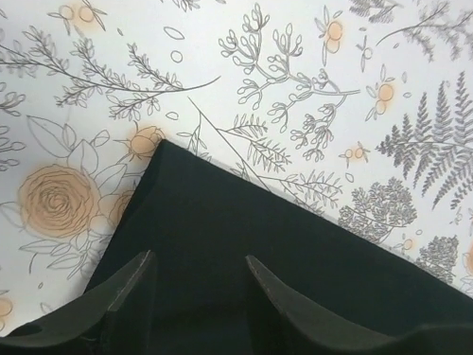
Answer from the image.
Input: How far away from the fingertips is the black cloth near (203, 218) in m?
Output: 0.069 meters
